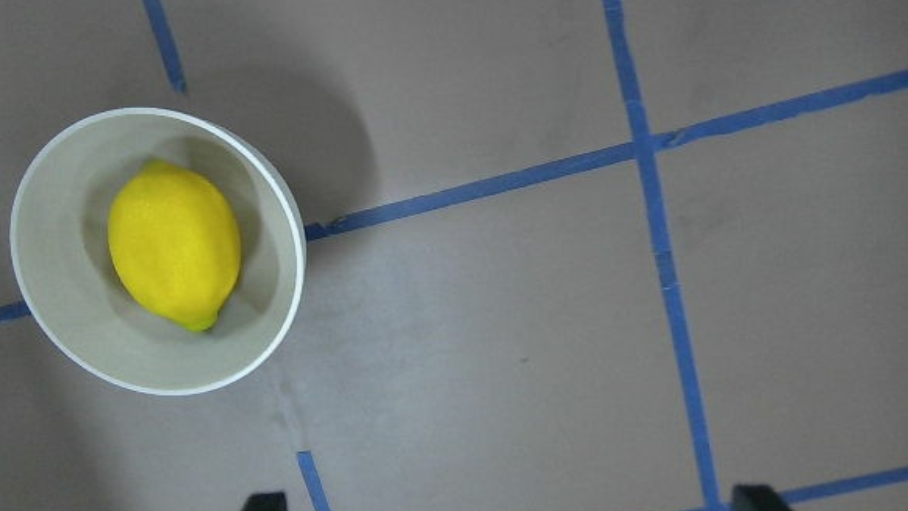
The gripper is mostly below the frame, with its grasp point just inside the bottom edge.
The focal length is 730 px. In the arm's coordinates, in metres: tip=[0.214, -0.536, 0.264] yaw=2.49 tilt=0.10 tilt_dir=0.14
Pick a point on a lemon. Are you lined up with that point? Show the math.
Lemon: at (172, 224)
Where the gripper would land: (504, 258)
Error right in the picture ≈ -0.170 m
Error up in the picture ≈ 0.031 m
Picture right, in the arm's axes = (cos(yaw), sin(yaw)) = (cos(2.49), sin(2.49)) = (-0.795, 0.606)
Picture up, in the arm's axes = (-sin(yaw), cos(yaw)) = (-0.606, -0.795)
Move = error right * picture right + error up * picture up = -0.170 * (-0.795, 0.606) + 0.031 * (-0.606, -0.795) = (0.116, -0.128) m
Goal = tip + move = (0.214, -0.536) + (0.116, -0.128) = (0.330, -0.664) m
Distance to move = sqrt(0.116^2 + (-0.128)^2) = 0.173 m
Lined up (within 0.02 m)? 0.173 >= 0.02, so no
